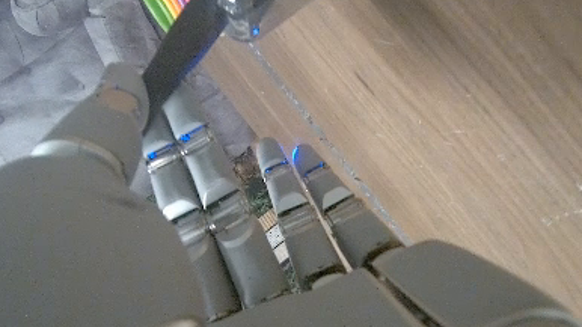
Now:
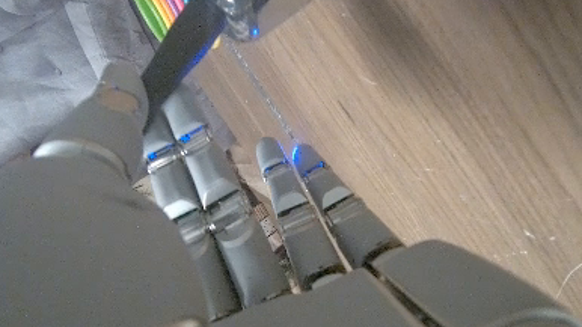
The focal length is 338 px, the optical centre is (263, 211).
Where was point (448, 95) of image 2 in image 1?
[475, 39]
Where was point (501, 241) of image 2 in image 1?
[550, 202]
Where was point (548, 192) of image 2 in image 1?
out of view
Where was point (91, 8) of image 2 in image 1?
[108, 21]
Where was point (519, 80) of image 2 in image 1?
[559, 2]
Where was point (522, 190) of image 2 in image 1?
[572, 136]
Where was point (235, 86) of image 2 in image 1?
[251, 78]
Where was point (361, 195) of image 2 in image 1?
[387, 173]
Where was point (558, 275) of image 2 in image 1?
out of view
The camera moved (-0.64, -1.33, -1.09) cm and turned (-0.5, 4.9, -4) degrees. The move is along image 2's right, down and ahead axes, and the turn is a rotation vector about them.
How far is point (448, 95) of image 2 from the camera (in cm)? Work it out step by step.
In image 1: (475, 39)
Lens distortion: small, but non-square pixels can throw off triangulation
Estimated depth ≈ 18.0 cm
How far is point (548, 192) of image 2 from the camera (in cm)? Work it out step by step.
In image 1: out of view, so can't triangulate
Estimated depth ≈ 16.4 cm
